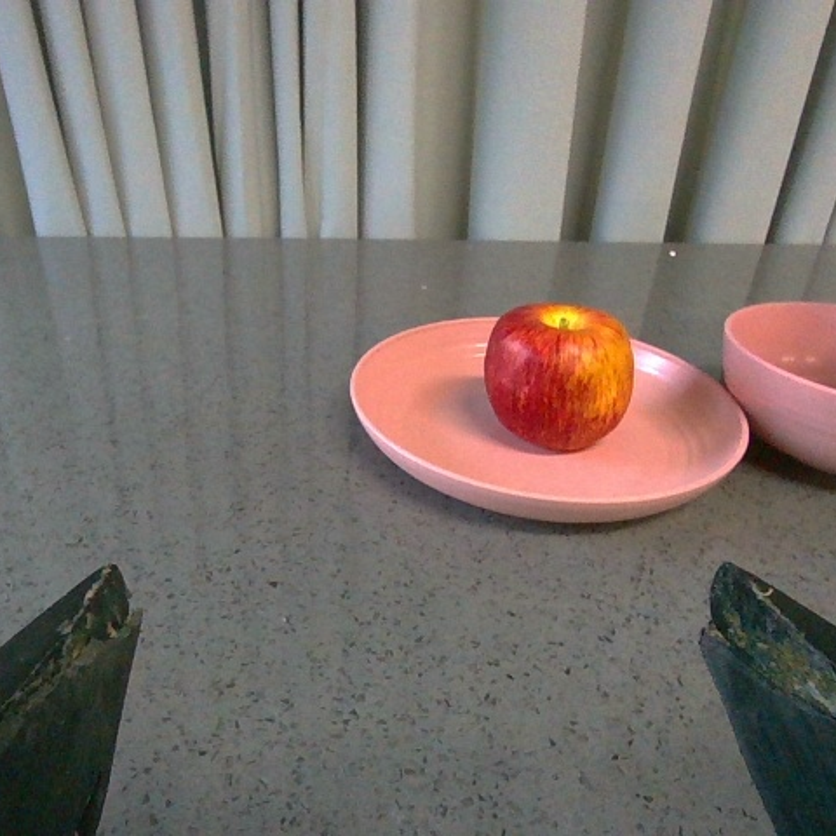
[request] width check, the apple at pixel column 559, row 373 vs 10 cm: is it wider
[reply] No
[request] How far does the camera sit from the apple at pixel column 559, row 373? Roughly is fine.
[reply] 12 in
